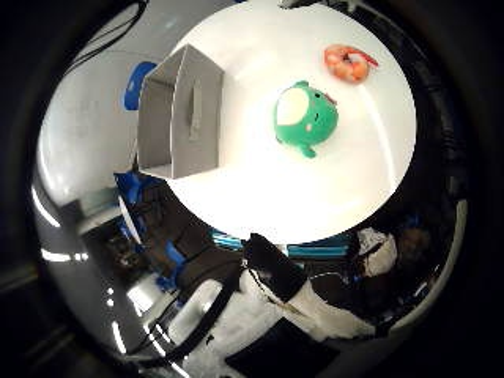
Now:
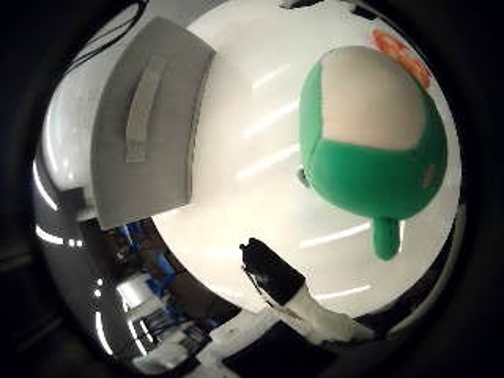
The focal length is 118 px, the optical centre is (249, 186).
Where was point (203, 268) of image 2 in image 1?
[227, 214]
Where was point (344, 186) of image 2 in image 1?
[284, 133]
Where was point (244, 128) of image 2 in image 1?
[250, 120]
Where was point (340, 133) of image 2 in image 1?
[281, 121]
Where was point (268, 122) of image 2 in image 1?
[262, 117]
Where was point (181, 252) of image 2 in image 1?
[207, 214]
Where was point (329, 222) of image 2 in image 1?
[294, 158]
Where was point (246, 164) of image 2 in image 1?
[253, 137]
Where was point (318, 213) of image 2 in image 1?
[288, 155]
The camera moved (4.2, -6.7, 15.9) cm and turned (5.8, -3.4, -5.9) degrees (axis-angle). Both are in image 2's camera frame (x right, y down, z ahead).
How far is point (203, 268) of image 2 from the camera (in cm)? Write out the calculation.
Match in image 1: (227, 214)
Lens distortion: too large to triangulate
Depth by eye ≈ 23.6 cm
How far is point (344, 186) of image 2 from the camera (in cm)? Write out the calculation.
Match in image 1: (284, 133)
Lens distortion: too large to triangulate
Depth by eye ≈ 4.2 cm
